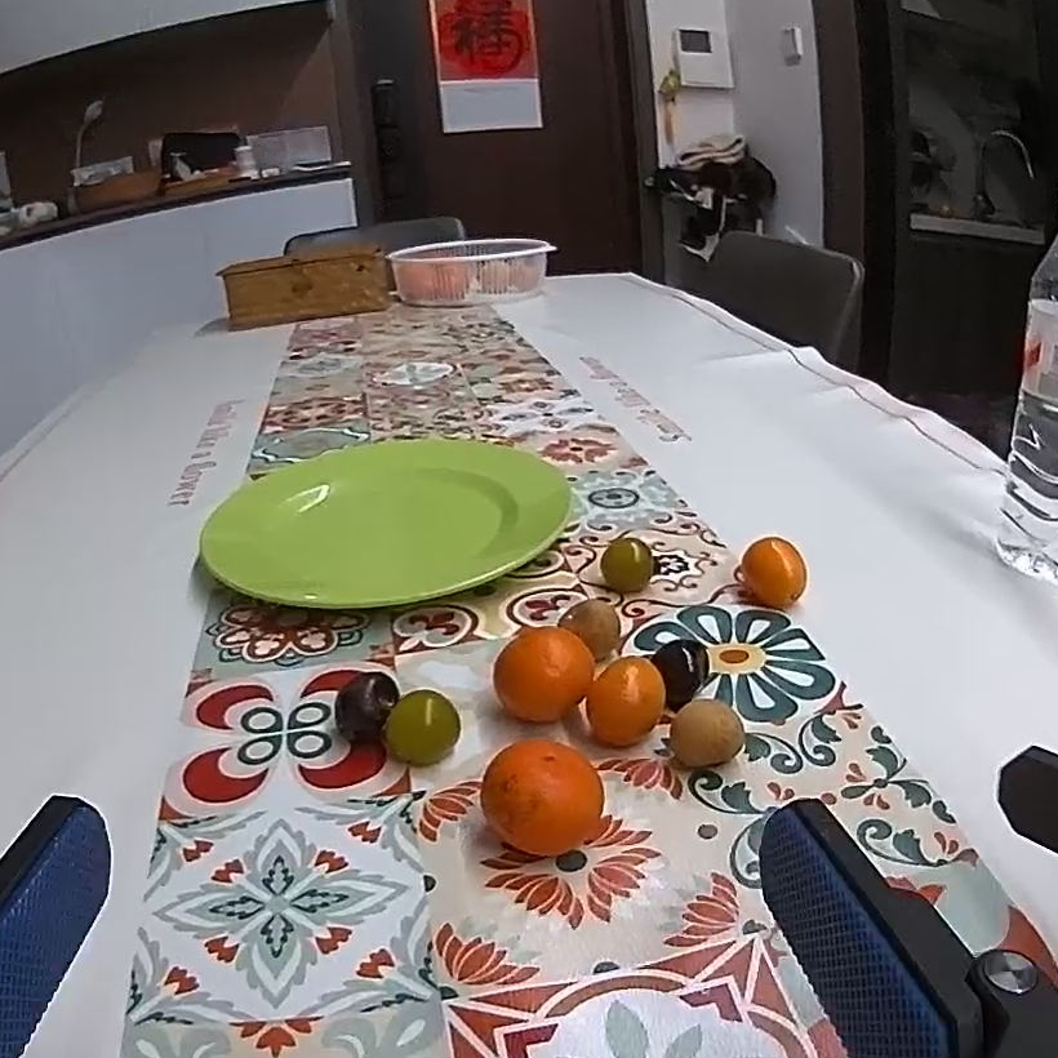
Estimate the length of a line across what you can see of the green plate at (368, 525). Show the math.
Actual span ≈ 21.6 cm
Opposite edges: (200, 547), (569, 501)
Apparent span = √((569 - 200)² + (547 - 501)²) = 372 px
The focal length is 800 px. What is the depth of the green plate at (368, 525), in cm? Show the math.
Distance from the camera = focal length · actual span / apparent span = 800 · 21.6 / 372 = 46.5 cm
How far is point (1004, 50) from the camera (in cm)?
188.7
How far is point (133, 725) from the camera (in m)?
0.339
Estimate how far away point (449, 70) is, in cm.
219.5
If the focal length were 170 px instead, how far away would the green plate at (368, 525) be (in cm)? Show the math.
Distance from the camera = focal length · actual span / apparent span = 170 · 21.6 / 372 = 9.9 cm
